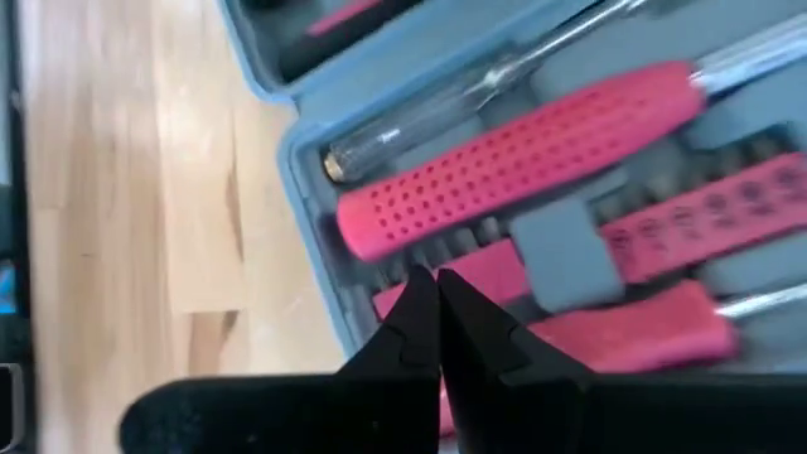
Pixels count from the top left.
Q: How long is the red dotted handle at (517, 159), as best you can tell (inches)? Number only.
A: 4.6
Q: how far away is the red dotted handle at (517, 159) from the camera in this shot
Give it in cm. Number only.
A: 13.0
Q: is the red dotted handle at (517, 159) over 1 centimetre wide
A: yes
